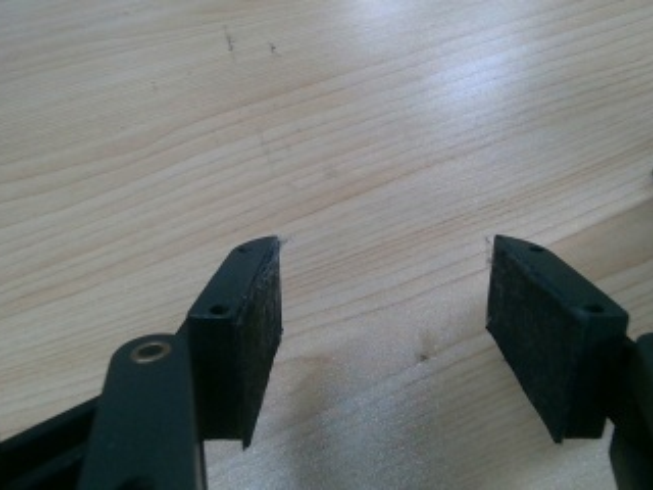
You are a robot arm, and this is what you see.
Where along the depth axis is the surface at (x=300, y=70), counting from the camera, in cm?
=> Around 22.1 centimetres.
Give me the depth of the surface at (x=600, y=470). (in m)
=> Around 0.104 metres.
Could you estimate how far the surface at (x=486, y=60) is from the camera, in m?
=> Its depth is about 0.207 metres.
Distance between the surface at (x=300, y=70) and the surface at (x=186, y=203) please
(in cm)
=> Approximately 9.4 centimetres.
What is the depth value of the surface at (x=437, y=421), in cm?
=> 11.6 centimetres, roughly.
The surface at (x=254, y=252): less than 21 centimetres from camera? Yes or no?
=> yes
